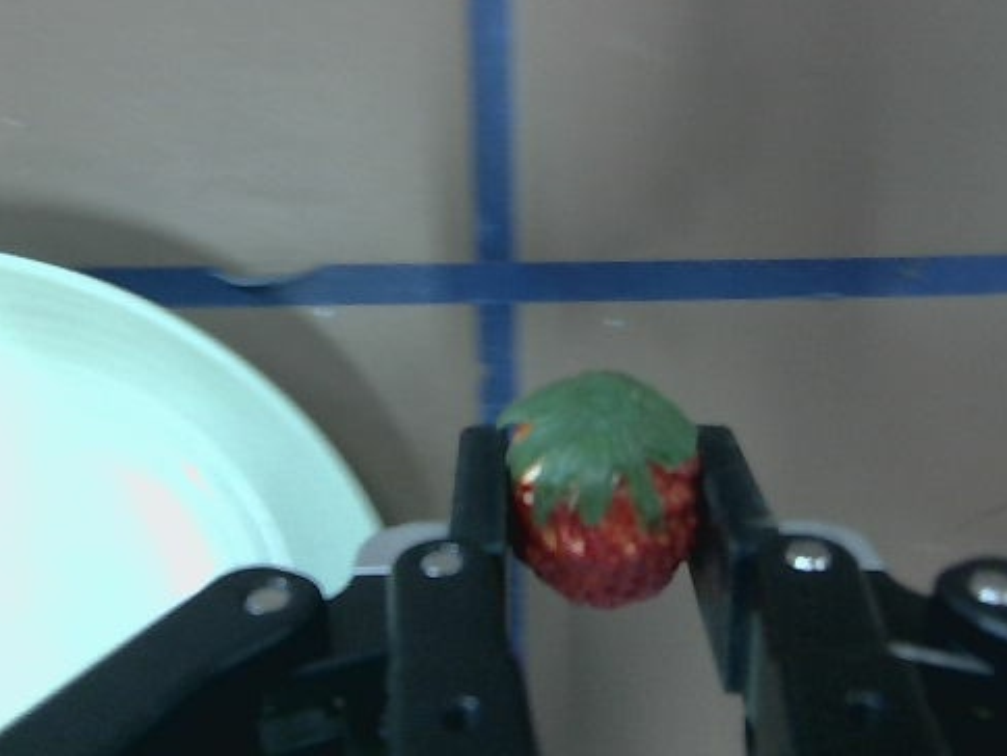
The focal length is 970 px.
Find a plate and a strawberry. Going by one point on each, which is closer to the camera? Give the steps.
Plate: pixel (67, 460), depth ≈ 21.9 cm
Strawberry: pixel (603, 449), depth ≈ 13.3 cm
Depths: 13.3 < 21.9
Answer: strawberry
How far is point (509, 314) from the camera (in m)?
0.23
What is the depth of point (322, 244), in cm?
22.1
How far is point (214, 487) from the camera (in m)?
0.22
